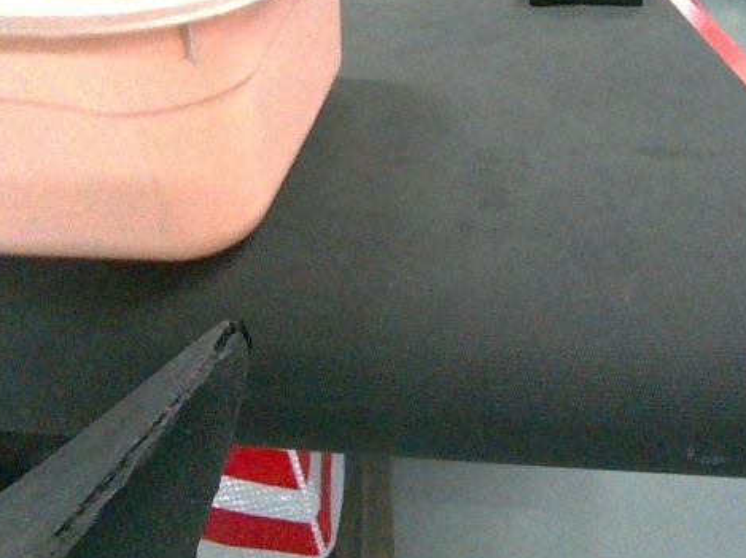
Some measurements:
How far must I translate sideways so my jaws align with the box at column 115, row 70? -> Left: 5.6 inches.
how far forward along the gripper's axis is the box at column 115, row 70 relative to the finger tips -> 6.5 inches.
